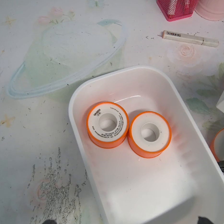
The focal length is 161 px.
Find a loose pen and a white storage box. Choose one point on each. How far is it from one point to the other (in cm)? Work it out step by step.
Loose pen: at (190, 38), depth ≈ 36.4 cm
White storage box: at (74, 125), depth ≈ 21.8 cm
Gap across the image ≈ 28.5 cm
Depth gap = 36.4 - 21.8 = 14.6 cm
Straight-line distance = sqrt(gap across the image^2 + depth gap^2) = sqrt(28.5^2 + 14.6^2) = 32.0 cm
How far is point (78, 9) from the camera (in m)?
0.37
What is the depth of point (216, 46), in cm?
37.2
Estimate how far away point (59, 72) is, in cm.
31.6
